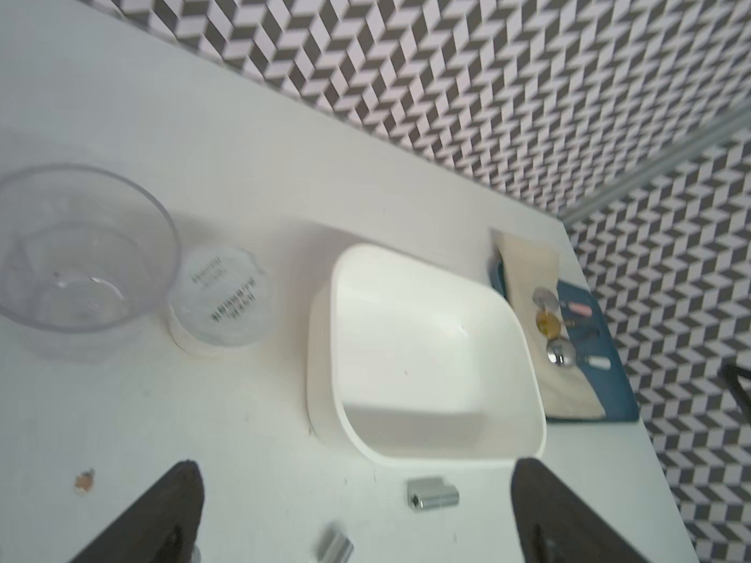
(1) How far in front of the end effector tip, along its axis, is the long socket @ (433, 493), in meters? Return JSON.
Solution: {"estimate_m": 0.135}
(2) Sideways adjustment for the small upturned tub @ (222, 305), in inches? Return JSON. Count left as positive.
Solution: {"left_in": 2.8}
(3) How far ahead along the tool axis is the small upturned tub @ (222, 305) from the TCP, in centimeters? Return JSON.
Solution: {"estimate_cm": 13.7}
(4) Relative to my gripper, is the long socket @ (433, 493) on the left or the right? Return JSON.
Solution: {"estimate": "right"}
